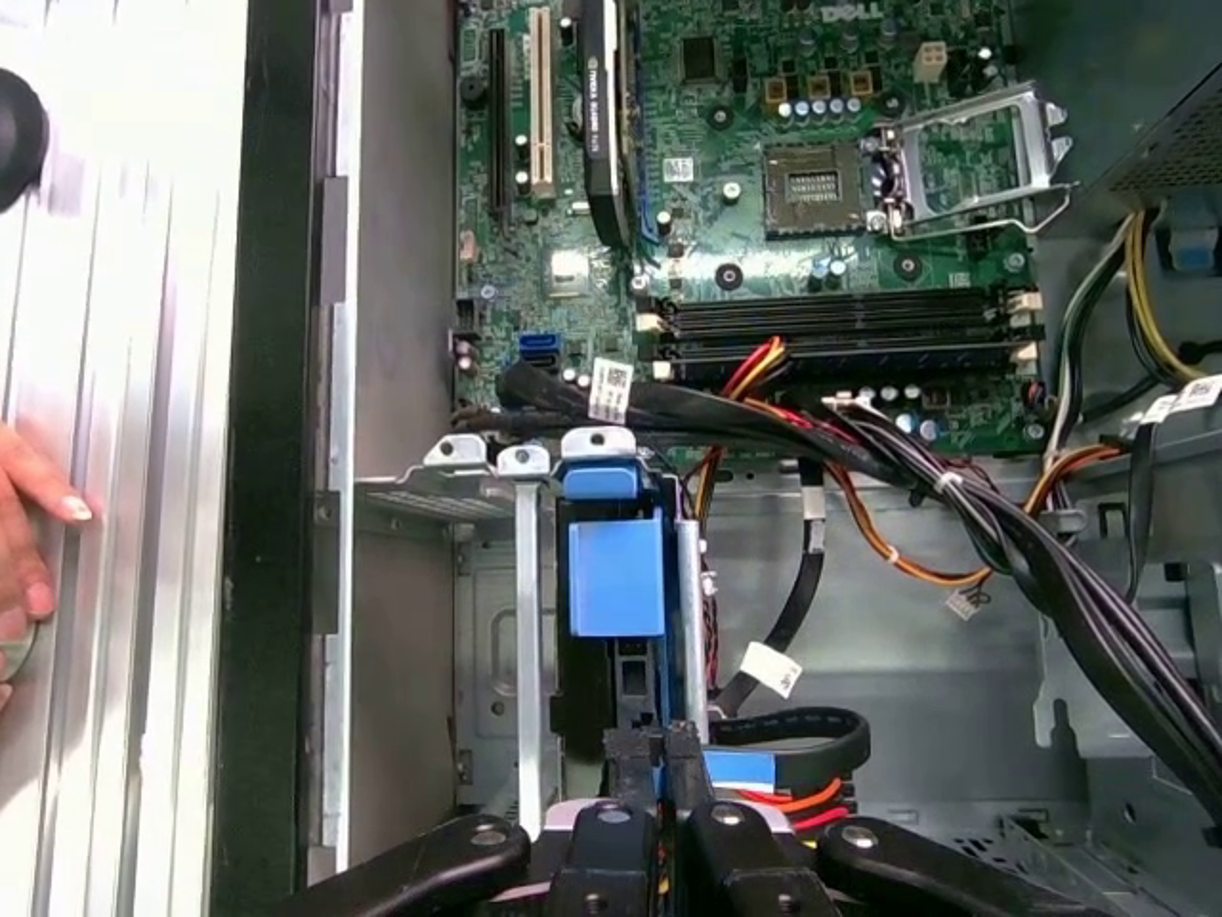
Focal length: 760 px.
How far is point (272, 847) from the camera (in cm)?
15.6
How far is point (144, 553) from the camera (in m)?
0.353
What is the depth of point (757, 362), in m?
0.253
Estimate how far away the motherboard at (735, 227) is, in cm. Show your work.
Physical size ≈ 23.3 cm
Endpoints: (459, 227), (1011, 227)
Size in the image = 1011 - 459 = 552 px
Distance = focal length * physical size / size in the image = 760 * 23.3 / 552 = 32.1 cm
